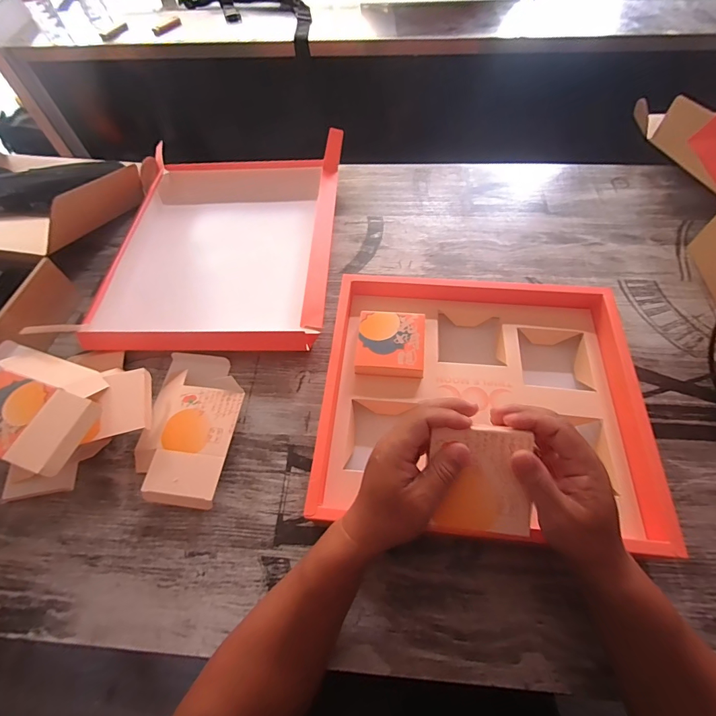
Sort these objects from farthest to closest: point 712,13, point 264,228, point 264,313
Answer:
point 712,13 → point 264,228 → point 264,313

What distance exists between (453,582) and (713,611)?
254 mm

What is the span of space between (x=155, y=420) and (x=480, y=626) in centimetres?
43.1

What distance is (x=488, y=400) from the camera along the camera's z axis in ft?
1.487

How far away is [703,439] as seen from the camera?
0.460 meters

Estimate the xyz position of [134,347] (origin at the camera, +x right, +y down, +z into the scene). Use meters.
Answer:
(-0.321, -0.015, 0.543)

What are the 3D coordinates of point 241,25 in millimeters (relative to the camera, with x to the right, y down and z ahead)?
(-283, -806, 914)

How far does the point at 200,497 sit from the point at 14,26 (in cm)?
125.8

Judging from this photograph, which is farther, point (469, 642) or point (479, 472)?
point (469, 642)

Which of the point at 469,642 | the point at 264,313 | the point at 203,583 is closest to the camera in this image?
the point at 469,642

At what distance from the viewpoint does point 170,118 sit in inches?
71.14

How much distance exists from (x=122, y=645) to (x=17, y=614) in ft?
0.413

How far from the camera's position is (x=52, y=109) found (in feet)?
3.502

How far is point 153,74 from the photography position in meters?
1.667

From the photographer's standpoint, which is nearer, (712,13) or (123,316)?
(123,316)

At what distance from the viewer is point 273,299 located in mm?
607

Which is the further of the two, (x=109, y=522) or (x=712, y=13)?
(x=712, y=13)

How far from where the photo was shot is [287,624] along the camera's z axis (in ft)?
1.010

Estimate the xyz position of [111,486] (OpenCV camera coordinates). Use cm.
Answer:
(-30.0, 15.7, 45.9)

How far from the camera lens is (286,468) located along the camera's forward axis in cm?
46.3

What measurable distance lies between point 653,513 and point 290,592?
35.9 centimetres

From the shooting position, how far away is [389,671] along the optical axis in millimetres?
359

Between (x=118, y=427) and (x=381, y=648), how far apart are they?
14.73 inches
